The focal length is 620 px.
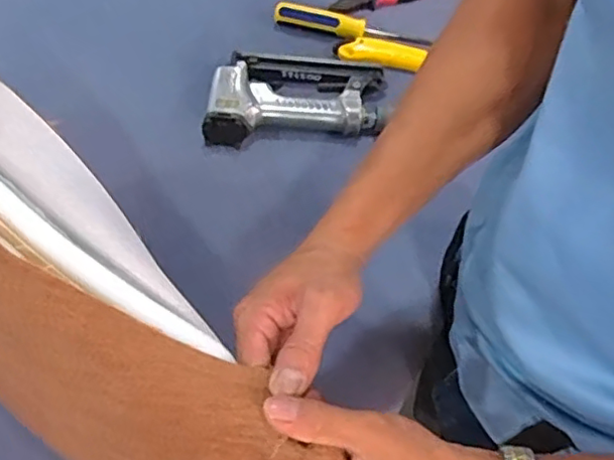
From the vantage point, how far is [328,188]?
26.53 inches

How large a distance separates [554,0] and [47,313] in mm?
350

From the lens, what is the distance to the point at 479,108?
40.6 centimetres

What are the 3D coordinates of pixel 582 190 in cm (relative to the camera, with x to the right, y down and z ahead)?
(13.1, -1.9, 31.5)

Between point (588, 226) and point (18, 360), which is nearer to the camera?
point (588, 226)

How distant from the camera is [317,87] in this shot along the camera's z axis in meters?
0.730

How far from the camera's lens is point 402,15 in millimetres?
811

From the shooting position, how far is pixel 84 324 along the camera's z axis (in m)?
0.326

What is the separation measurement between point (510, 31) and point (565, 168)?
113mm

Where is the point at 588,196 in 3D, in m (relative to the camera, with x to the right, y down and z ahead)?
(0.132, -0.016, 0.310)

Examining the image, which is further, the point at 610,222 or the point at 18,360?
the point at 18,360

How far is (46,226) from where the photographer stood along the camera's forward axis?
37.6 cm

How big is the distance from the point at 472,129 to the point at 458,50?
1.98 inches

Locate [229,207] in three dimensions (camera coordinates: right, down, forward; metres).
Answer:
(-0.084, -0.024, 0.657)

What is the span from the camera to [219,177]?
67.3 centimetres

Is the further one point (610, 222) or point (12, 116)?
point (12, 116)

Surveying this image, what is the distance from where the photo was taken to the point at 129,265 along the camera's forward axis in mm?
376

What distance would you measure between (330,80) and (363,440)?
487mm

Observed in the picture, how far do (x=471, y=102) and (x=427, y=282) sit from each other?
0.238m

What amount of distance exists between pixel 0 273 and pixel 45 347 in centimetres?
5.4

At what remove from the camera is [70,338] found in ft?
1.091

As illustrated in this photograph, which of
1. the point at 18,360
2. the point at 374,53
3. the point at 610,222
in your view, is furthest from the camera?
the point at 374,53

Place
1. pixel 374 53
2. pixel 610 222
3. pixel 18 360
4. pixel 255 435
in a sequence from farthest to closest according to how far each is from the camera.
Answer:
pixel 374 53
pixel 18 360
pixel 255 435
pixel 610 222
